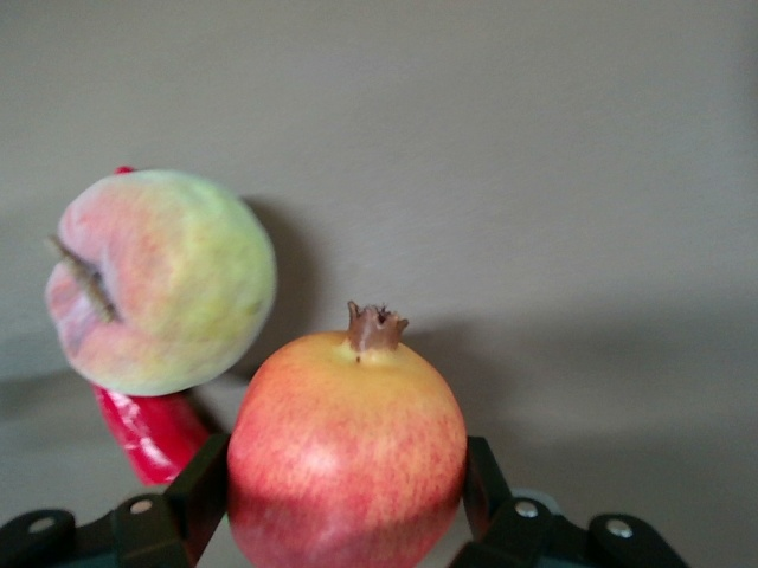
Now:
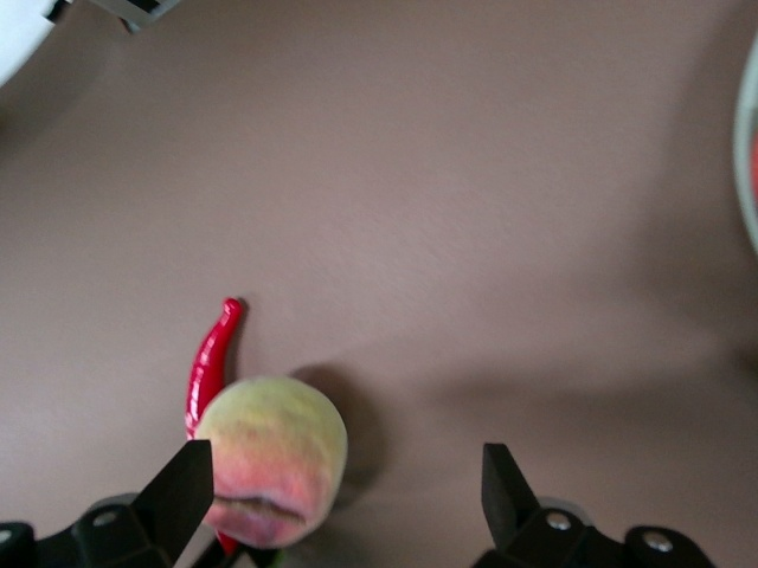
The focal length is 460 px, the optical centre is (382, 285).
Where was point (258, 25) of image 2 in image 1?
out of view
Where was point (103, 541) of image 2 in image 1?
on the gripper
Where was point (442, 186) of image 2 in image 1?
[499, 30]
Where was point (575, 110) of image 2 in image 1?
out of view
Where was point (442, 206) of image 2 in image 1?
[495, 53]
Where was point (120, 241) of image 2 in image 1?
[44, 52]
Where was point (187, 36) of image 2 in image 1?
out of view
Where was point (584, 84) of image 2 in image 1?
out of view
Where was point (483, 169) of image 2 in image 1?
[552, 16]
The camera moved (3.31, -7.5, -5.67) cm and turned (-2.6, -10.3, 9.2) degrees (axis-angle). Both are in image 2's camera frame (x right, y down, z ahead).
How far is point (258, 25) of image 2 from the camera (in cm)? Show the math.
Match in image 1: out of view, so can't triangulate
Estimated depth ≈ 26.6 cm
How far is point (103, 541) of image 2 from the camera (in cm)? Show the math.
Match in image 1: it moves with the camera, so can't triangulate
Estimated depth ≈ 9.9 cm
